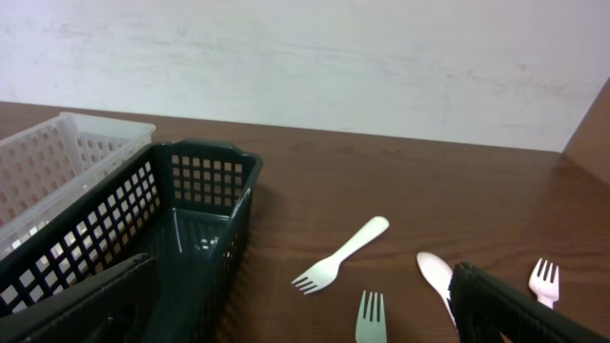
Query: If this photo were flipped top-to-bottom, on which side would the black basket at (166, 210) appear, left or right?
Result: left
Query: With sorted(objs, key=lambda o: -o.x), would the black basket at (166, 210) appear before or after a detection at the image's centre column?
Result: after
